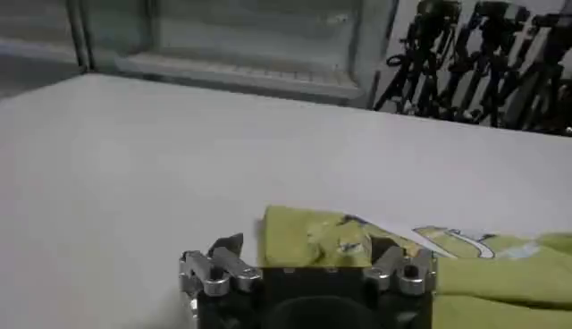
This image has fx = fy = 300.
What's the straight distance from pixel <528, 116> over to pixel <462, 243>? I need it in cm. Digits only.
127.3
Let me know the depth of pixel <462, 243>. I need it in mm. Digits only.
278
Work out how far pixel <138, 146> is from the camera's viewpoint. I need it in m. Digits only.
0.385
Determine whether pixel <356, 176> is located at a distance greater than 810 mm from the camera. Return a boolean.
false
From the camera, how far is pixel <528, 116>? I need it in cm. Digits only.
120.3
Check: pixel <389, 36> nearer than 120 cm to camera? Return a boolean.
true
